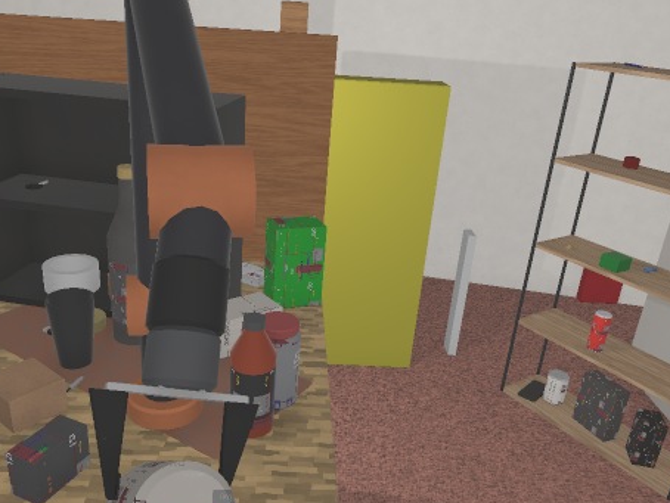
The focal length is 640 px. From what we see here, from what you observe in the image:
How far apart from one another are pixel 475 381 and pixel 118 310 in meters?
1.765

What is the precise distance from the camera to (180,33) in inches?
25.28

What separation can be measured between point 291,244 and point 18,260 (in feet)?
1.859

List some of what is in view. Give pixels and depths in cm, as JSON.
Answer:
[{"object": "bottle", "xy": [254, 370], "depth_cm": 83.0}, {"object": "box", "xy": [294, 260], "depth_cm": 121.5}, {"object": "cup", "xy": [71, 325], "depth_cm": 95.3}]

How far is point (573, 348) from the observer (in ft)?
7.121

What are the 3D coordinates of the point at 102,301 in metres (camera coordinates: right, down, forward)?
(-0.437, 0.095, 1.182)

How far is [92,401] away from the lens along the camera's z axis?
0.471 metres

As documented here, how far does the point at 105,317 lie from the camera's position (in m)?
1.120

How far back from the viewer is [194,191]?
0.527 metres

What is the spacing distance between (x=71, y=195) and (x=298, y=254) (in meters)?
0.429

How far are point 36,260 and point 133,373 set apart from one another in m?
0.485

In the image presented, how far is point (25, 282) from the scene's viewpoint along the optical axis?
1.231 meters

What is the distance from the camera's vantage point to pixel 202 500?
17.16 inches

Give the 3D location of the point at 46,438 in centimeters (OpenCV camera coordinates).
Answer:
(-34.4, 22.3, 73.9)

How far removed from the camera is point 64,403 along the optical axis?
0.887 meters
